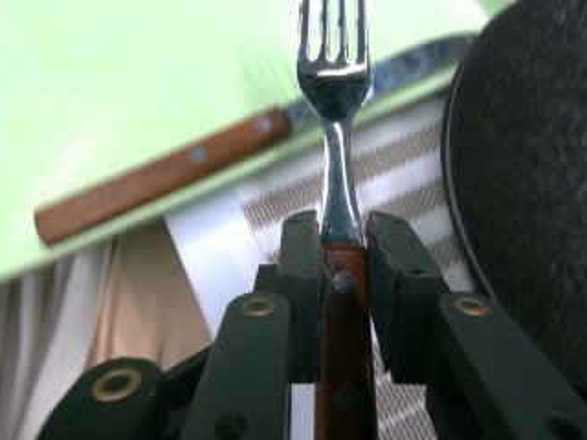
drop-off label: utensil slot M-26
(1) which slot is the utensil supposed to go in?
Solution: It should go in slot M-26.
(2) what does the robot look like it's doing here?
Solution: The gripper is holding a fork by its handle, probably picking it up or putting it down.
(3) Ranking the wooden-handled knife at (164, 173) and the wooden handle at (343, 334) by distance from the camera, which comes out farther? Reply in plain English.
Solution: Of the wooden-handled knife at (164, 173) and the wooden handle at (343, 334), the one sitting further away is the wooden-handled knife.
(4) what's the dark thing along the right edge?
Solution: black speckled round pan or plate
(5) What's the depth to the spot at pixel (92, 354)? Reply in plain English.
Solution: The z-distance from the camera to the spot at pixel (92, 354) is 22.3 cm.
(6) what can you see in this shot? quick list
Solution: fork, knife, green board or tray, dark round pan or plate, striped mat, gripper fingers
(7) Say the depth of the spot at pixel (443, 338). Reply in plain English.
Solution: The estimated depth of the spot at pixel (443, 338) from the camera is 6.7 cm.
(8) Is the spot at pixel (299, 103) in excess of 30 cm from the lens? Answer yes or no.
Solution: no
